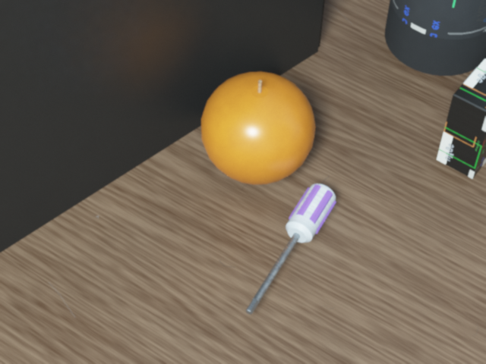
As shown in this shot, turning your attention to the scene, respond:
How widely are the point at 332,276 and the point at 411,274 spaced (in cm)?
5.4

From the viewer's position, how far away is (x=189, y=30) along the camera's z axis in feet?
2.390

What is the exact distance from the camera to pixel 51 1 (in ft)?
2.029

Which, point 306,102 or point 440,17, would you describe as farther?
point 440,17

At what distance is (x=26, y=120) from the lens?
0.668m

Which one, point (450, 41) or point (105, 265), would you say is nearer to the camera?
point (105, 265)

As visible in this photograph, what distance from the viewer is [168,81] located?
0.749 metres

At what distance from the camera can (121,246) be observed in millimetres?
741

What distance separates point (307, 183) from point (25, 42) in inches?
9.75

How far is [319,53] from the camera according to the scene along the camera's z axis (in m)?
0.865

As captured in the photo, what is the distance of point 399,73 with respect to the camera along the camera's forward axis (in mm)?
852

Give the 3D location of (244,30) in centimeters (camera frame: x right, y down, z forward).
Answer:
(0.1, -11.0, 77.4)

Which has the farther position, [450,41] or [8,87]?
[450,41]

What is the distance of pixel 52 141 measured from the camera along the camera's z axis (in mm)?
699

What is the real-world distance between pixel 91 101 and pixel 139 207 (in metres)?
0.097

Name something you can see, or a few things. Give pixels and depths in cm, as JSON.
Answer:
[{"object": "screwdriver", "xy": [300, 229], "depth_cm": 73.1}]

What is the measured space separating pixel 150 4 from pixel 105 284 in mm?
190

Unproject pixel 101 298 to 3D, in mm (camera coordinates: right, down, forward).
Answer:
(-95, 78, 714)
